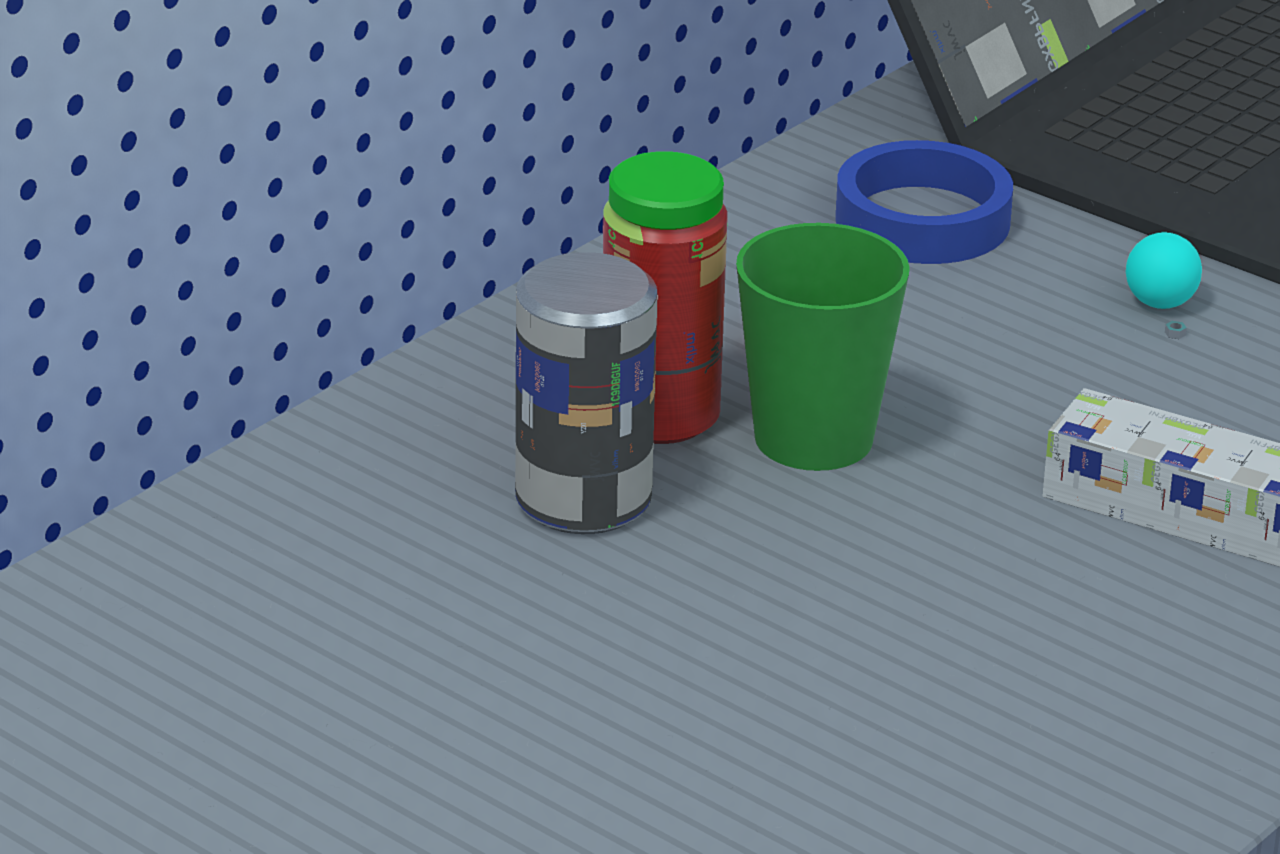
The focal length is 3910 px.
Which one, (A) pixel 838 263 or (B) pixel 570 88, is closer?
(A) pixel 838 263

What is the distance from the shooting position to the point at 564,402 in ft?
5.992

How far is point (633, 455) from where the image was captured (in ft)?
6.077

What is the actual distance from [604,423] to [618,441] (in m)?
0.014

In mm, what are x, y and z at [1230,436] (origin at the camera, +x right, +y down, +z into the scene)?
(284, 5, 1881)

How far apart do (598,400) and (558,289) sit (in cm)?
5.5

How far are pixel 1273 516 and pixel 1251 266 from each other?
27.7 centimetres

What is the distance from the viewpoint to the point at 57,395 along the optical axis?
2120 millimetres

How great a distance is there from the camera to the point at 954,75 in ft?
7.171

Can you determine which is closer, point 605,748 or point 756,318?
point 605,748

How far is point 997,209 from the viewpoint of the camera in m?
2.098

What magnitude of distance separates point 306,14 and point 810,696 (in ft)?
1.949

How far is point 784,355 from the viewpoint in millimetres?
1881

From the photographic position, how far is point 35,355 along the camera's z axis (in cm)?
209.4

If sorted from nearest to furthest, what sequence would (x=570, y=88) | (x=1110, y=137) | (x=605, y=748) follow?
(x=605, y=748) → (x=1110, y=137) → (x=570, y=88)

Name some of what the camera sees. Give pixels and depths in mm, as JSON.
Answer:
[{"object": "cup", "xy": [819, 339], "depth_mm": 1869}, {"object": "ball", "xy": [1163, 270], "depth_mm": 2035}]

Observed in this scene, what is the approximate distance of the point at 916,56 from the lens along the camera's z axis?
2174mm

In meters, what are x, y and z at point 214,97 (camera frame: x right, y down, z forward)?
(-0.232, -0.179, 2.131)
